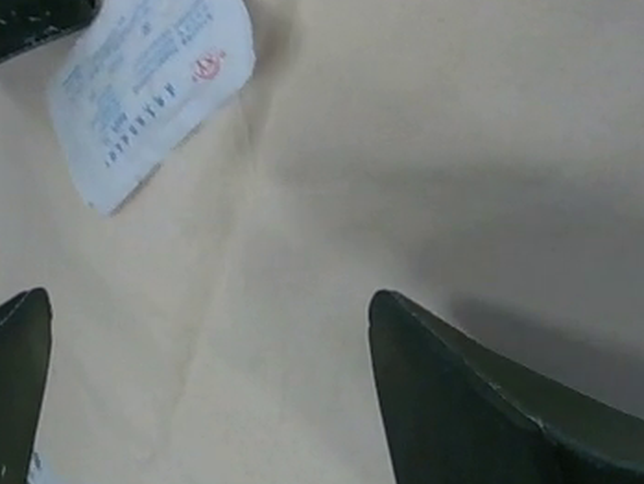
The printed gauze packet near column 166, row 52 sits 0.09 m from the gripper's fingertips.
